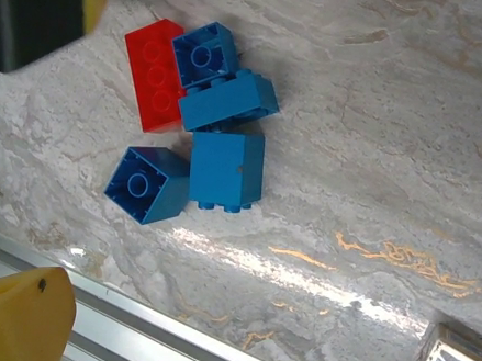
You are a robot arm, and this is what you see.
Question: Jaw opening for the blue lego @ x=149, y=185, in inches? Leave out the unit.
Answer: 1.8

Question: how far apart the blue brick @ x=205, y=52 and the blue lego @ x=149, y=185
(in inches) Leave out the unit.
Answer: 3.3

